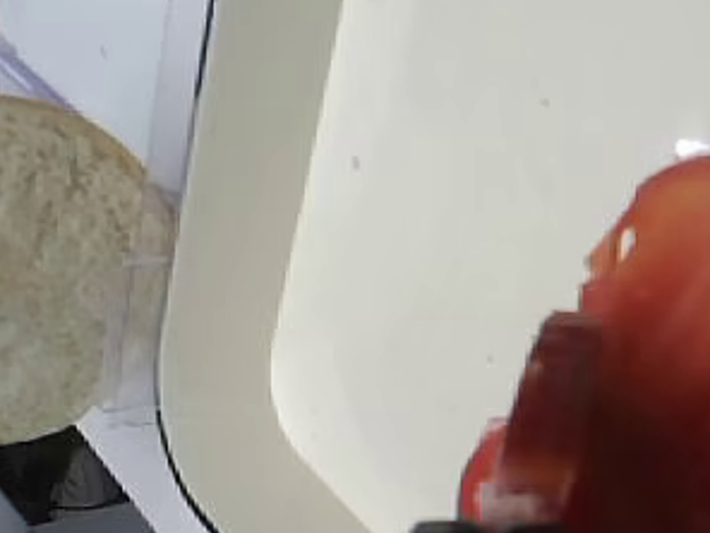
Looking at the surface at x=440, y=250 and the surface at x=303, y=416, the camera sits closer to the surface at x=440, y=250.
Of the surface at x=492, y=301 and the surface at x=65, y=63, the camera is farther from the surface at x=65, y=63.
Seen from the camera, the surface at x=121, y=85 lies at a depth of 0.32m.
